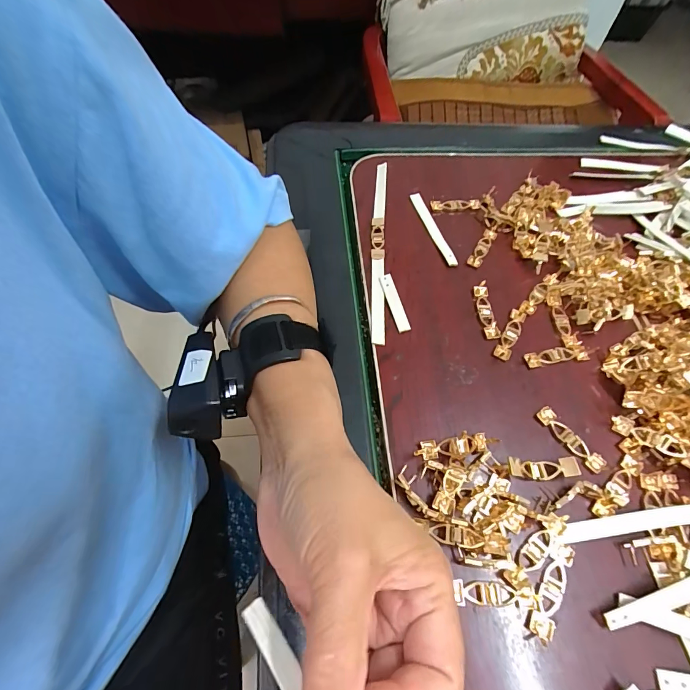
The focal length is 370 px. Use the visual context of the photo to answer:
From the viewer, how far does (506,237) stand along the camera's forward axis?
1.160ft

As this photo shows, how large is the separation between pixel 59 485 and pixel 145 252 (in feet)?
0.410

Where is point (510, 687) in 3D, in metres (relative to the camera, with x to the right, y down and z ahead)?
(0.085, 0.176, 0.191)

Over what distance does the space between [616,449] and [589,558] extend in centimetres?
7.9

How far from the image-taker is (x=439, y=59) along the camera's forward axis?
89.3 centimetres

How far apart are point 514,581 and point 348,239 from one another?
0.928 feet

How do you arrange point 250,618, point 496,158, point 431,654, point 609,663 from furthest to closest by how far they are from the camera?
1. point 496,158
2. point 609,663
3. point 250,618
4. point 431,654

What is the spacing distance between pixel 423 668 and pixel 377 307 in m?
0.227

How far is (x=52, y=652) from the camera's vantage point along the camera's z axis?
8.57 inches

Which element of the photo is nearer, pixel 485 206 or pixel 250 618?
pixel 250 618

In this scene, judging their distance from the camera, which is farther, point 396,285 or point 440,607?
point 396,285

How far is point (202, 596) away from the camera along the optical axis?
0.329 metres

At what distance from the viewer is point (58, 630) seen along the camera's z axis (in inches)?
8.47

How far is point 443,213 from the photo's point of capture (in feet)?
1.208

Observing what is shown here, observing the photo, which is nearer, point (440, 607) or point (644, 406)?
point (440, 607)

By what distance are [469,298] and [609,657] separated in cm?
24.0

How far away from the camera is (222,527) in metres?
0.395

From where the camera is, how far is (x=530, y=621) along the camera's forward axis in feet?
0.674

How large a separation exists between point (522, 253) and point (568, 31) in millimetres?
901

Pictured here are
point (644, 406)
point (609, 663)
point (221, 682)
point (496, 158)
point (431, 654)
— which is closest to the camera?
point (431, 654)

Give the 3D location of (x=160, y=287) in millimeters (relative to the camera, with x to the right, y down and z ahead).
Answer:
(-118, -37, 239)

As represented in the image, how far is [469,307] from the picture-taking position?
313 millimetres

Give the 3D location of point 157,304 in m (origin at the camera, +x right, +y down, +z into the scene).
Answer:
(-0.138, -0.030, 0.275)
